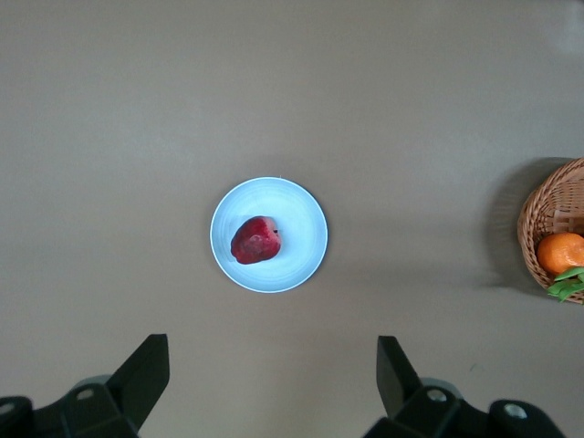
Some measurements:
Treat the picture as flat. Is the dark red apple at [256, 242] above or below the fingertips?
above

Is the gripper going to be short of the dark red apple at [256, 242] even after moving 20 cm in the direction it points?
yes

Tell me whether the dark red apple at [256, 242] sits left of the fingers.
yes

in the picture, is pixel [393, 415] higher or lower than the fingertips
lower

